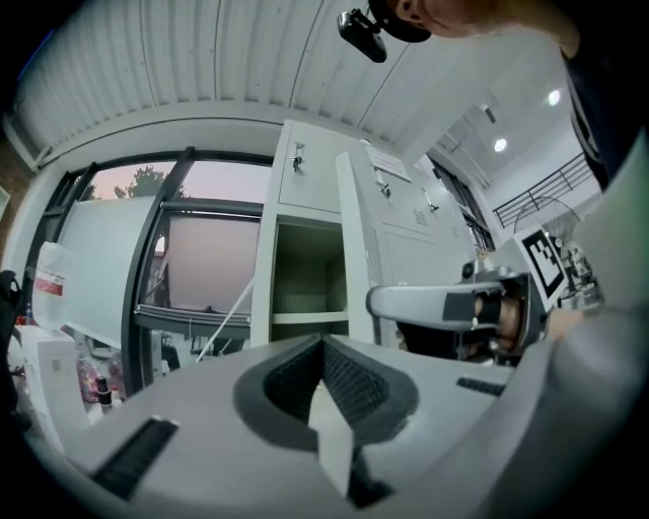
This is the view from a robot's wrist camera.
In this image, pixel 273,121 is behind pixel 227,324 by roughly 24.6 centimeters.
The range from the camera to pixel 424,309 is 9.2 centimeters.
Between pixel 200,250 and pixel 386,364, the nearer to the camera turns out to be pixel 386,364.
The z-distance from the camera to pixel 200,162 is 110.2 centimeters.
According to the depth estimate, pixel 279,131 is 105.9 centimeters from the camera.
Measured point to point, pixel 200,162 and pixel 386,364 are 190.4 centimeters apart.
